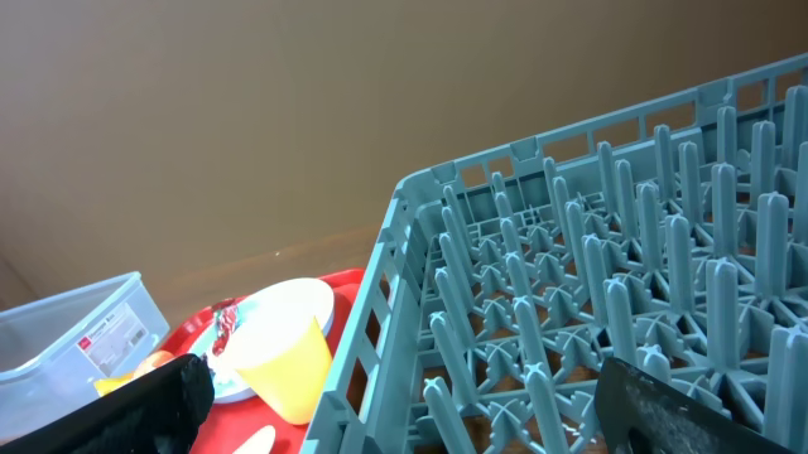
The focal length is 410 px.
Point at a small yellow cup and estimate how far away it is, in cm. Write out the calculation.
Position in the image: (275, 353)
Edge pixels: (256, 392), (319, 326)
Span in the image = √((319 - 256)² + (392 - 326)²) = 91 px
Actual span ≈ 6.7 cm
Depth = focal length · actual span / span in the image = 410 · 6.7 / 91 = 30.2 cm
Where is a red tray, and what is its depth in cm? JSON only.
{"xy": [236, 418], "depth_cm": 36.4}
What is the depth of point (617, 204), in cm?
41.8
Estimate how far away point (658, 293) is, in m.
0.322
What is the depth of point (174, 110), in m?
0.640
